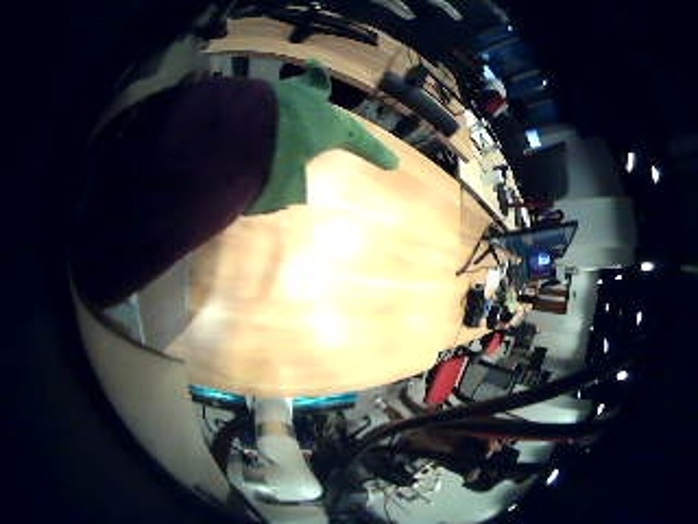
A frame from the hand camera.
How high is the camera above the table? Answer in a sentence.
The lens's height over the table is 34.4 cm.
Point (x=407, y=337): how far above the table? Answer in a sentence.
Point (x=407, y=337) is 0.0 cm above the table.
